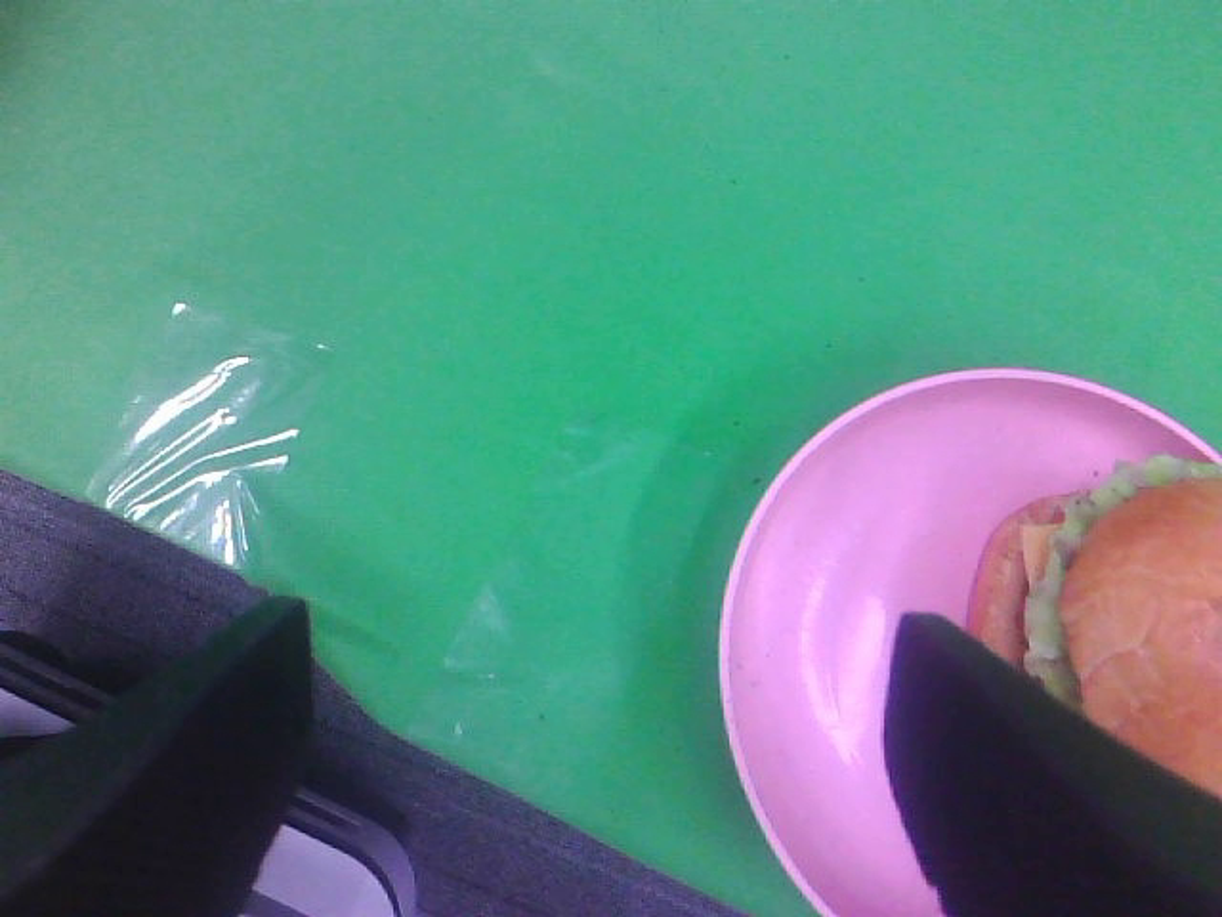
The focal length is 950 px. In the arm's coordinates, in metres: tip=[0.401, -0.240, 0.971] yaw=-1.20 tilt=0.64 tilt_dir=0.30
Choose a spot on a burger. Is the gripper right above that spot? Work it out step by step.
Burger: at (1096, 591)
Where the gripper would land: (565, 684)
Gap right in the image: about 0.146 m
Gap up in the image: about 0.025 m
Image right, in the arm's axes = (cos(yaw), sin(yaw)) = (cos(-1.20), sin(-1.20)) = (0.362, -0.932)
Image up, in the arm's axes = (-sin(yaw), cos(yaw)) = (0.932, 0.362)
Move = gap right * image right + gap up * image up = 0.146 * (0.362, -0.932) + 0.025 * (0.932, 0.362) = (0.076, -0.127) m
Goal = tip + move = (0.401, -0.240) + (0.076, -0.127) = (0.477, -0.367) m
Distance to move = sqrt(0.076^2 + (-0.127)^2) = 0.148 m
Lined up (within 0.02 m)? 0.148 >= 0.02, so no
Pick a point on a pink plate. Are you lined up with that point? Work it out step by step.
Pink plate: at (871, 526)
Where the gripper would land: (565, 684)
Gap right in the image: about 0.109 m
Gap up in the image: about 0.054 m
Image right, in the arm's axes = (cos(yaw), sin(yaw)) = (cos(-1.20), sin(-1.20)) = (0.362, -0.932)
Image up, in the arm's axes = (-sin(yaw), cos(yaw)) = (0.932, 0.362)
Move = gap right * image right + gap up * image up = 0.109 * (0.362, -0.932) + 0.054 * (0.932, 0.362) = (0.090, -0.082) m
Goal = tip + move = (0.401, -0.240) + (0.090, -0.082) = (0.491, -0.322) m
Distance to move = sqrt(0.090^2 + (-0.082)^2) = 0.122 m
Lined up (within 0.02 m)? 0.122 >= 0.02, so no
